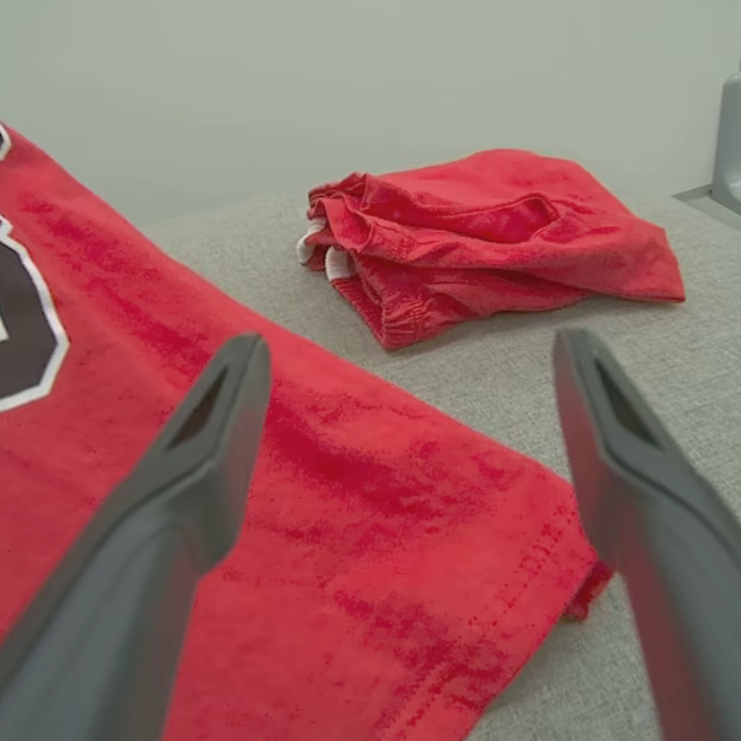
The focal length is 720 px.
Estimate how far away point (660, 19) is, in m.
0.934
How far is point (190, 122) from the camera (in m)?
0.806
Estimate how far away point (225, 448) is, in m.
0.086
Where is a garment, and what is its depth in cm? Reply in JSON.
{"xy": [451, 242], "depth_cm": 30.6}
